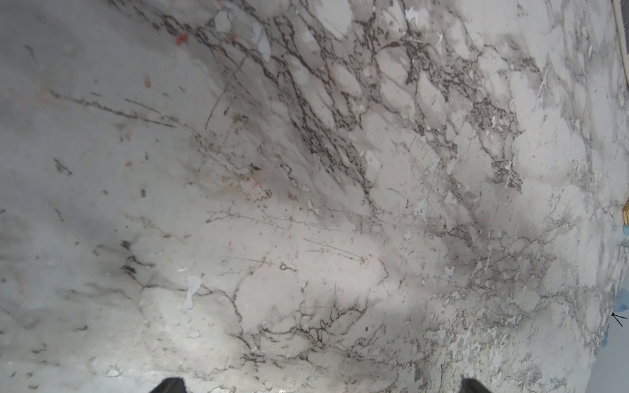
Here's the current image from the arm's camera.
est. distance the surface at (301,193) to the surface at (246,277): 0.050 metres
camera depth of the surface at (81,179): 0.109 metres
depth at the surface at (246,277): 0.146 metres
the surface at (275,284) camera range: 0.155 metres
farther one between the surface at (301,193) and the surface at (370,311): the surface at (370,311)
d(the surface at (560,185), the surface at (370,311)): 0.297 metres
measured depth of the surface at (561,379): 0.446 metres
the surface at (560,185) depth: 0.338 metres
